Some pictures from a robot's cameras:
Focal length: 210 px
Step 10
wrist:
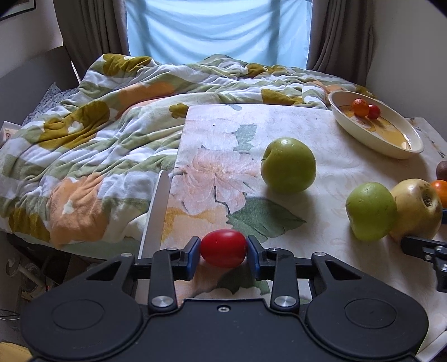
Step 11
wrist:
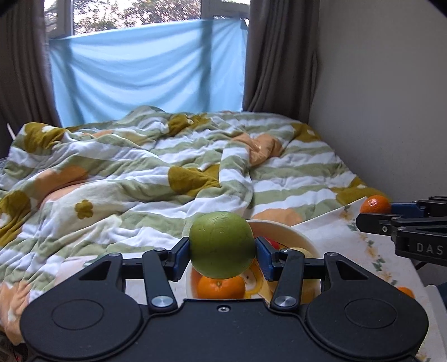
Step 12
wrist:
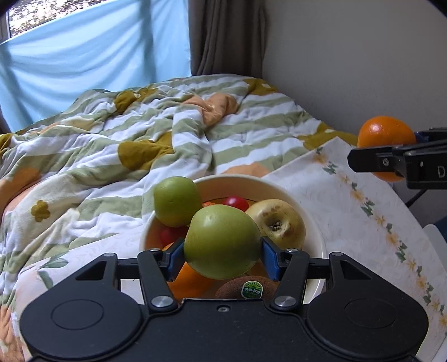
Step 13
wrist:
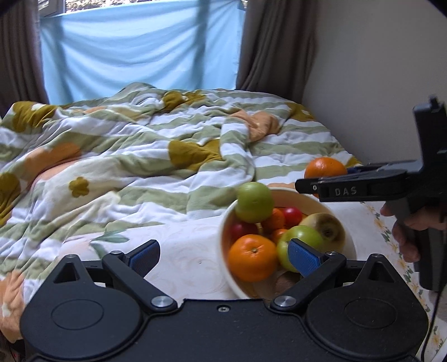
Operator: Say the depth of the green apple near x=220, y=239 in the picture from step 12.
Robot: Roughly 11.4cm.
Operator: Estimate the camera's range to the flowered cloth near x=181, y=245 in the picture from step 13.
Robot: Roughly 26.7cm.
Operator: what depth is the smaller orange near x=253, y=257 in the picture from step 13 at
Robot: Roughly 21.5cm.
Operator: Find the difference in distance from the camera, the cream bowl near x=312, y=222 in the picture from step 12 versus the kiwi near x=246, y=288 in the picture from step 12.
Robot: Roughly 6.0cm.
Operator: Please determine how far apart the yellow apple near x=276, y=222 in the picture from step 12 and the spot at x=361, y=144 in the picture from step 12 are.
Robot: Roughly 10.4cm.
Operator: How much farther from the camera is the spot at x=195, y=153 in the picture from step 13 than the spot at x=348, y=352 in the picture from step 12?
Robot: 58.9cm.
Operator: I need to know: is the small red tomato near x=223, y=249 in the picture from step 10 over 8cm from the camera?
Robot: Yes.
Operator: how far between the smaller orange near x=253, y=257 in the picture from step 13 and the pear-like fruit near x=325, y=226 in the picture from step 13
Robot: Roughly 10.0cm.
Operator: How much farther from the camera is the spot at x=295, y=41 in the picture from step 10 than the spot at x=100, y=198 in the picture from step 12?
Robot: 65.4cm.
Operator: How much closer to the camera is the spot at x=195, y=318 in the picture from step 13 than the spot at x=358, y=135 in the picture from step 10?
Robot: 19.0cm.
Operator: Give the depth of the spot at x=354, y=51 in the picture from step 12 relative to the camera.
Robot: Roughly 56.0cm.
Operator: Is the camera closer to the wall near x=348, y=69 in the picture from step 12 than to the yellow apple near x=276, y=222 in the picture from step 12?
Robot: No.
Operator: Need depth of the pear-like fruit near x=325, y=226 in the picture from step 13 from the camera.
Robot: Roughly 23.3cm.
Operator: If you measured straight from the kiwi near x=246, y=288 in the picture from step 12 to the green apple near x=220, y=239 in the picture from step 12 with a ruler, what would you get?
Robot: Roughly 7.6cm.
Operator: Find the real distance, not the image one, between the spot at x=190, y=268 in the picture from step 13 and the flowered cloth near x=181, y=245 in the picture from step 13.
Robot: Roughly 3.5cm.
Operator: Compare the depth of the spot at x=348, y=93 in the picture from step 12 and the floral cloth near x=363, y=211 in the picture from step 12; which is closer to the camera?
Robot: The floral cloth near x=363, y=211 in the picture from step 12.
